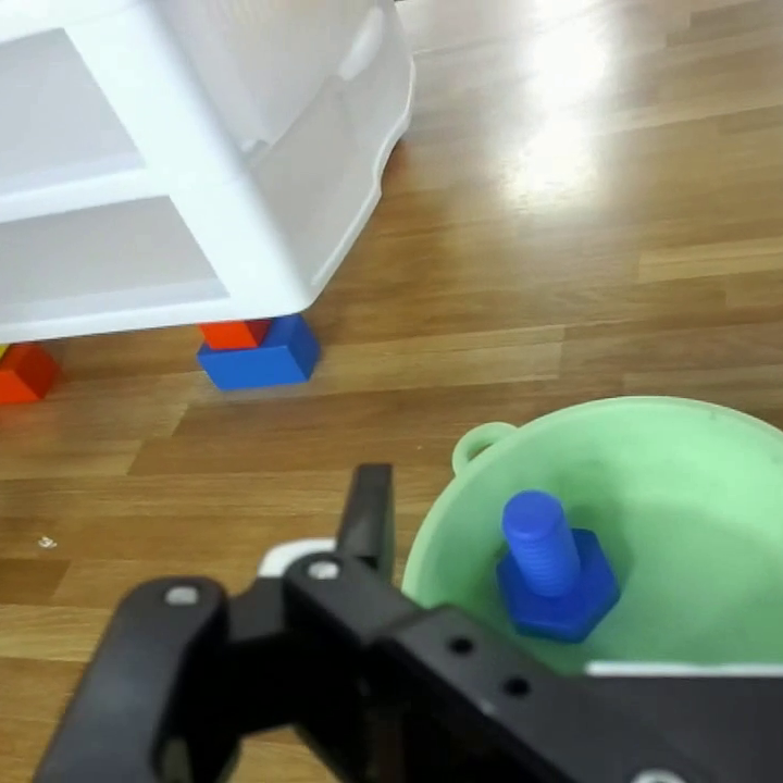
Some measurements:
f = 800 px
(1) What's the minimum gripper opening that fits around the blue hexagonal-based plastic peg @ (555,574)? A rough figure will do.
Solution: 0.04 m.
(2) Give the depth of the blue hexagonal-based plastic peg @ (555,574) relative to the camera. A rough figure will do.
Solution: 0.30 m.
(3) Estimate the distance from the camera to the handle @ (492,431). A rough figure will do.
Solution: 0.35 m.
